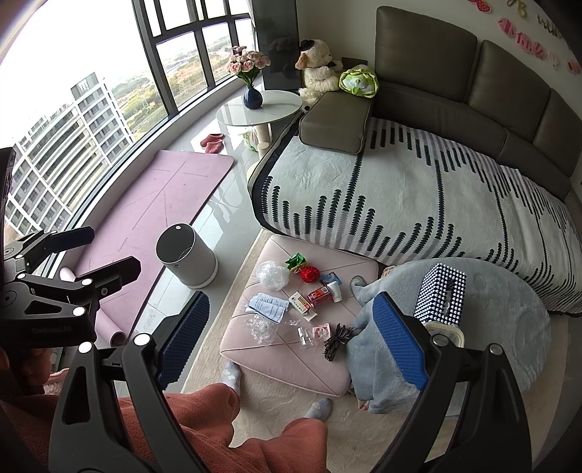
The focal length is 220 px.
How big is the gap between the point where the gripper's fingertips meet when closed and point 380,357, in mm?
572

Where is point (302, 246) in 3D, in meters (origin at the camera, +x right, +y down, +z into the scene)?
(0.056, 0.060, 1.086)

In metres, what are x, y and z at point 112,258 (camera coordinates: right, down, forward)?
(-1.301, 0.179, 1.248)

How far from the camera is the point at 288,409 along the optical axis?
0.756 meters

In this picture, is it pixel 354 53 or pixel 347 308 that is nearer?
pixel 347 308

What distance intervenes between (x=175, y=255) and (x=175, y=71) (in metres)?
2.226

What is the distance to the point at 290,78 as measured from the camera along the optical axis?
1270 millimetres

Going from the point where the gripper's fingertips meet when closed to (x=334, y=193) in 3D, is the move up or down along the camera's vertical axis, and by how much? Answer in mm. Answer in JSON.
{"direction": "up", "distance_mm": 191}

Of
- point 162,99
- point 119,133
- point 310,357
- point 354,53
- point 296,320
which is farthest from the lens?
point 162,99

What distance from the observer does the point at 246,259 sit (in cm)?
118.5

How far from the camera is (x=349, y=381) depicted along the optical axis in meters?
0.739

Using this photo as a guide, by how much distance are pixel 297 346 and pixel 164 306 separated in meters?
0.765

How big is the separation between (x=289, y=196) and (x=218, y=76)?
282.4cm

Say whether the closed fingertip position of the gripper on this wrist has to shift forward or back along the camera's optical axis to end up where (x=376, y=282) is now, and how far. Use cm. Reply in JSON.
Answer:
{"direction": "forward", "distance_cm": 60.3}

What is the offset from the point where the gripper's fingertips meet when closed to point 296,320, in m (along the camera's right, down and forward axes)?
(0.023, 0.324, 0.762)

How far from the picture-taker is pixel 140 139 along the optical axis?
1.794 m

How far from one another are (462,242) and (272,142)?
3.920 feet

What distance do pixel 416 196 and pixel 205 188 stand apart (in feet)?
4.406

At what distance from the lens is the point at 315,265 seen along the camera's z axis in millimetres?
1027

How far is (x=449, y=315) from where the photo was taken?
0.465 m

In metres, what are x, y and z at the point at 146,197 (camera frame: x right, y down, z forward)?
(-1.181, -0.295, 1.543)

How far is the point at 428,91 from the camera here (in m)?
0.971

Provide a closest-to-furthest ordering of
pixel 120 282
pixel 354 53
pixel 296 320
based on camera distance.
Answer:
pixel 120 282 → pixel 296 320 → pixel 354 53

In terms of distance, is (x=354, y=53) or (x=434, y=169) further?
(x=354, y=53)

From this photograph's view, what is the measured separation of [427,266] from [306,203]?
0.505 metres

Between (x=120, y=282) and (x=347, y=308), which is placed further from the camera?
(x=347, y=308)

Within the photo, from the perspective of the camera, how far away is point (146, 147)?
5.665ft
